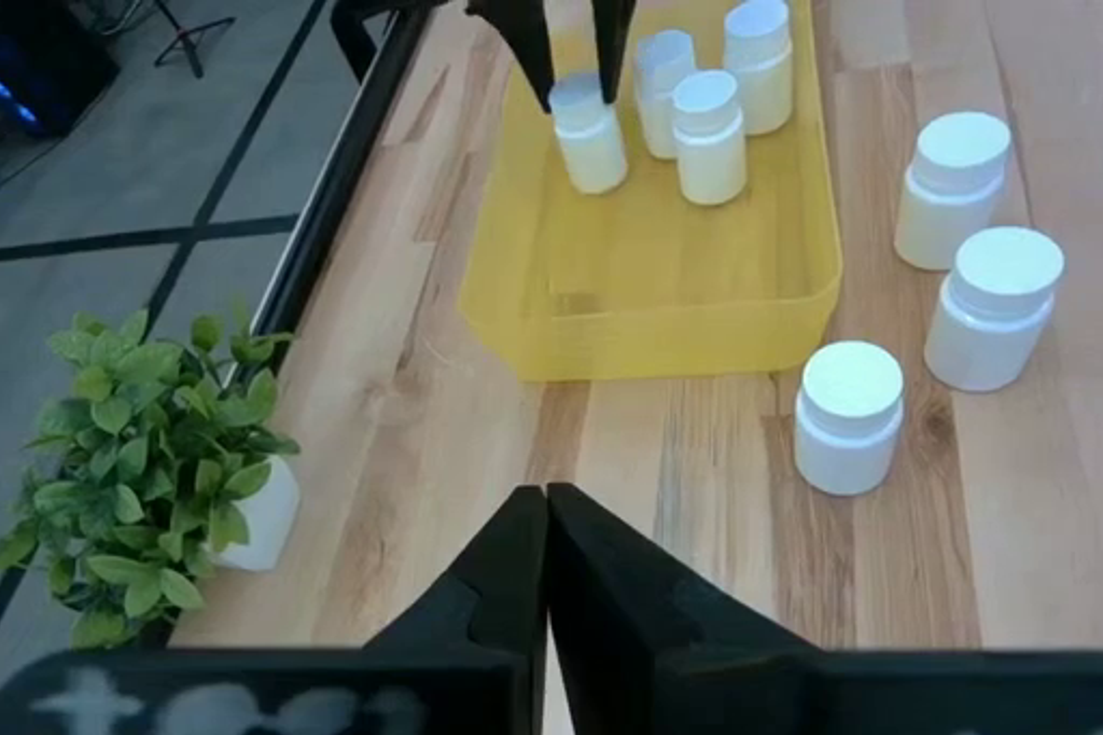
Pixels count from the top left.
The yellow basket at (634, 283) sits 42.4 cm from the camera.
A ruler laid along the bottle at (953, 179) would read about 7.5 cm.
